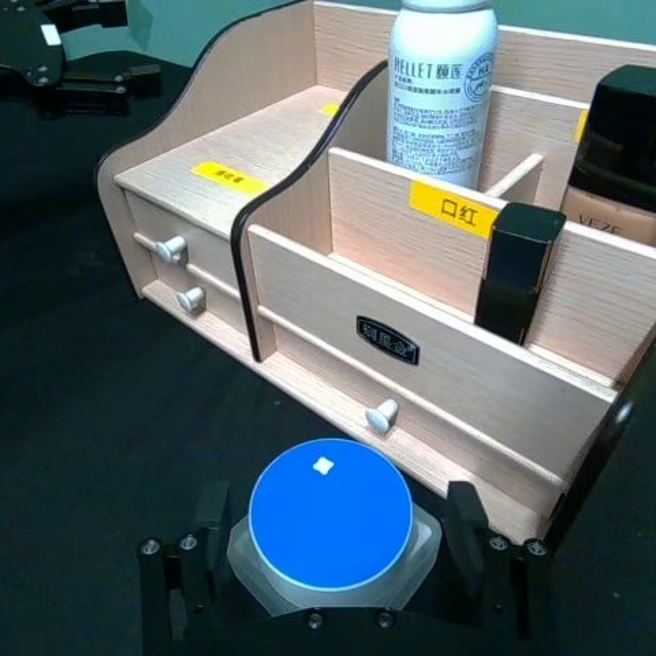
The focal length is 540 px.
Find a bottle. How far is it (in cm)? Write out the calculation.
Pixel: (443, 40)
Endpoints: (390, 81), (489, 95)
Size in the image = √((489 − 390)² + (95 − 81)²) = 100 px
Actual size ≈ 4.1 cm
Depth = focal length × actual size / size in the image = 540 × 4.1 / 100 = 22.1 cm
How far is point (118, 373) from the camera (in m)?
0.30
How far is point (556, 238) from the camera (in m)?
0.17
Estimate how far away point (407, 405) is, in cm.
23.4
